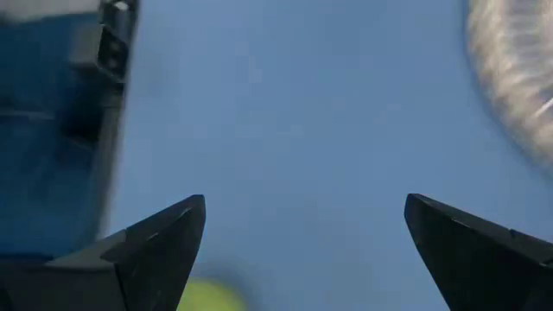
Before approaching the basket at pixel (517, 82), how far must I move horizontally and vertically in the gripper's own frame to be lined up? It's 0.20 metres to the right and 0.03 metres up.
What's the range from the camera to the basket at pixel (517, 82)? Roughly 0.24 metres from the viewpoint.
